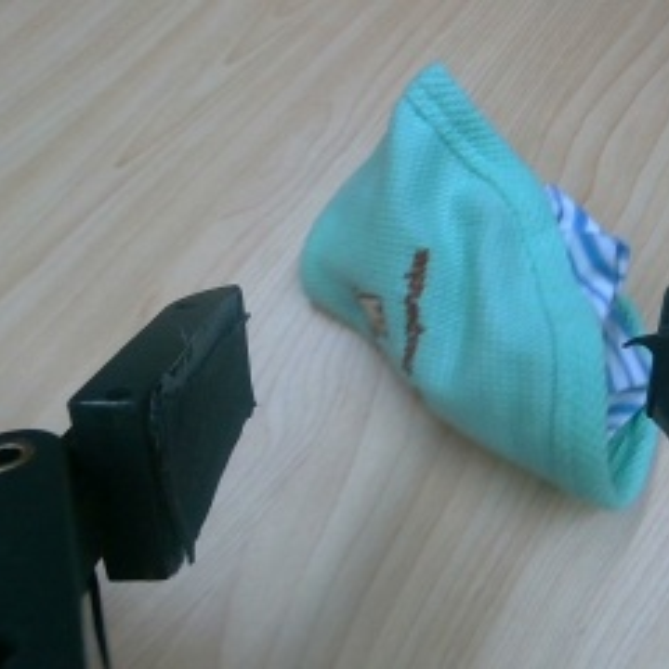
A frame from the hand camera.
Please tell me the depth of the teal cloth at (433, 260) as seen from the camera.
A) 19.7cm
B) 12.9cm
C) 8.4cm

A

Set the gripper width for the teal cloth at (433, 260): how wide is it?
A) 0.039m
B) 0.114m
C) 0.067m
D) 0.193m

C

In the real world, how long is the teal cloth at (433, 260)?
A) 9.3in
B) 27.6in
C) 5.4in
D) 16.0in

C

